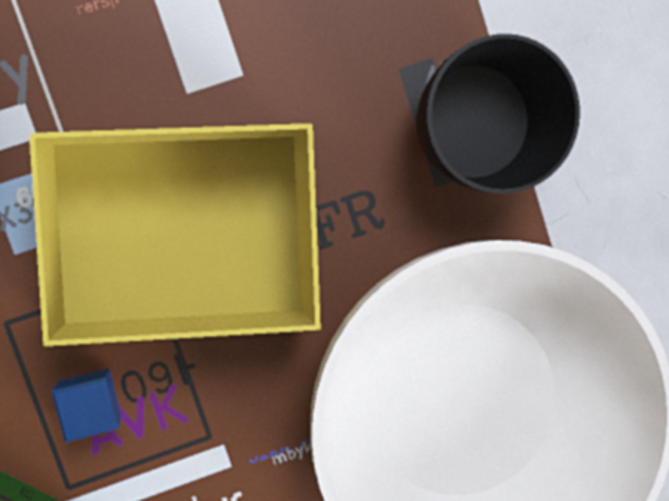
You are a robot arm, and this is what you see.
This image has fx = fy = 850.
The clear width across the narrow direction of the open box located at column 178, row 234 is 7.9 cm.
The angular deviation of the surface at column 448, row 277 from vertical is 43 deg.
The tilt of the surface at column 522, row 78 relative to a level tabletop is 77 deg.
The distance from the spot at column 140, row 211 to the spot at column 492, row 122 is 16.5 cm.
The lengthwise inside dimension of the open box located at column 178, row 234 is 10.6 cm.
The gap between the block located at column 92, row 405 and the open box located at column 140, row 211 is 2.0 cm.
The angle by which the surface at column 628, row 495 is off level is 81 deg.
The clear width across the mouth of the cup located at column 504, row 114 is 6.1 cm.
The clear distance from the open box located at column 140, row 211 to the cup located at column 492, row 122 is 4.8 cm.
